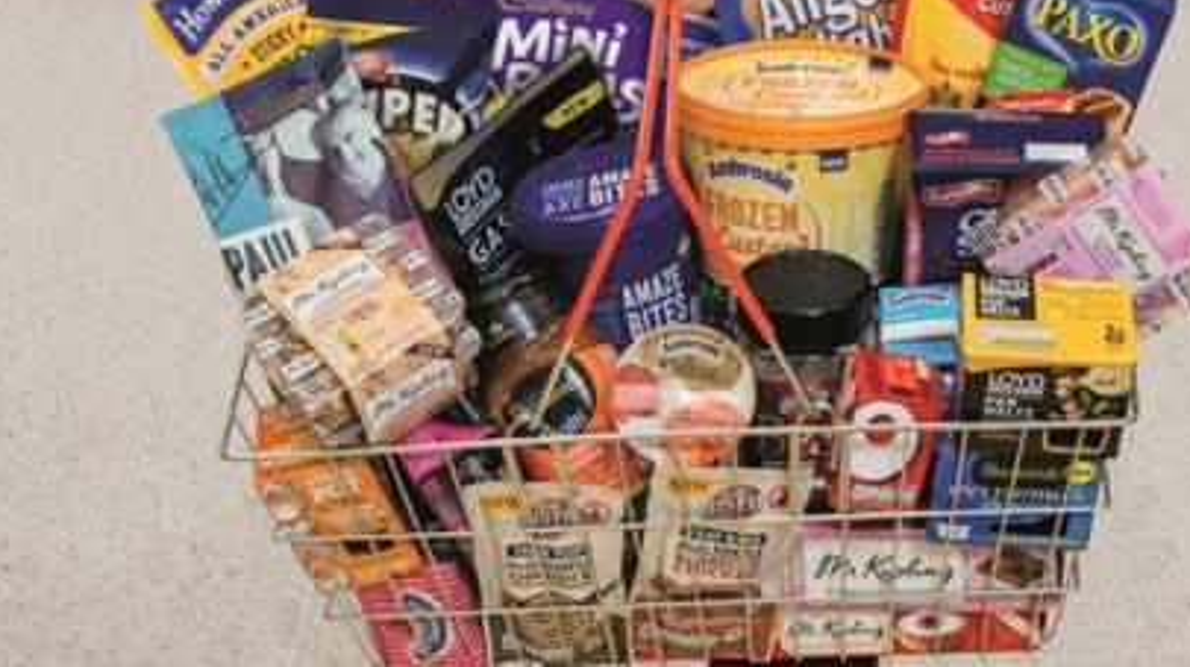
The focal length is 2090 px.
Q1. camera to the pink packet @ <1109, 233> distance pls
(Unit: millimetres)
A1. 952

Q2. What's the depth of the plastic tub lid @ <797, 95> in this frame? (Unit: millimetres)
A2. 1040

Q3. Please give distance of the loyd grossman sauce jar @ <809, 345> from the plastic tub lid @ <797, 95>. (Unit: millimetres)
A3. 156

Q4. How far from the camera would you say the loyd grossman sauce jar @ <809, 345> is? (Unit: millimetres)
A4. 942

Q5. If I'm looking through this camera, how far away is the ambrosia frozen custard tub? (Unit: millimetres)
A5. 1002

